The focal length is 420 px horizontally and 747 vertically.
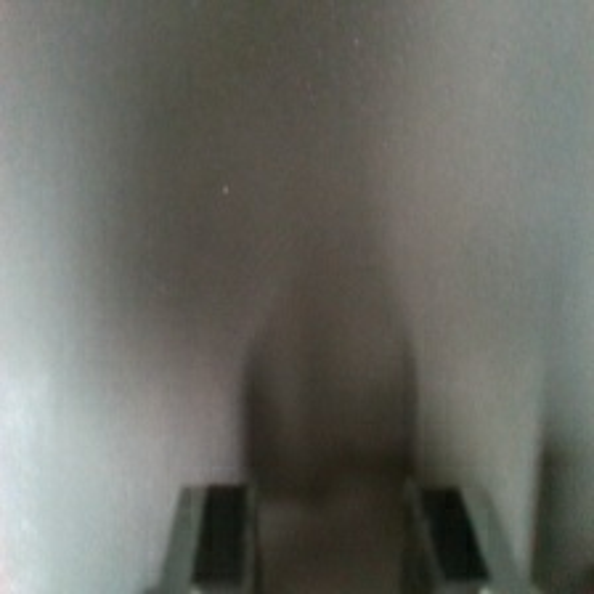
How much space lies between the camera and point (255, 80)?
0.256ft

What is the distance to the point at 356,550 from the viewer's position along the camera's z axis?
9.5cm

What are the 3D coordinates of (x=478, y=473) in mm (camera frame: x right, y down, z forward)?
(39, 23, 93)

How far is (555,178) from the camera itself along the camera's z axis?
8.4cm

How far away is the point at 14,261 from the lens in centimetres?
8.1

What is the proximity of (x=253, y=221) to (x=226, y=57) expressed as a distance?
0.70 inches

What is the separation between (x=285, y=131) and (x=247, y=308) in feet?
0.070

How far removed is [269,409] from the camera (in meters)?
0.088

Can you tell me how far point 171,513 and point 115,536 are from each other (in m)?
0.012

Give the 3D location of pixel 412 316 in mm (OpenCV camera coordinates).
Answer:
(23, 3, 87)

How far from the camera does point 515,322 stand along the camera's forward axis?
0.088 meters

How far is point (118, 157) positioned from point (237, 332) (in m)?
0.029

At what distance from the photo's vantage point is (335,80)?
0.079 metres

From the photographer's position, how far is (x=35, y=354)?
0.084 metres

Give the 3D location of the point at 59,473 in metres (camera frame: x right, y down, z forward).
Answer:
(-0.051, 0.021, 0.088)

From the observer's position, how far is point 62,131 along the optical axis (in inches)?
3.05

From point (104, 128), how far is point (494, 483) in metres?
0.091

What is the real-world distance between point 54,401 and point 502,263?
0.304 ft
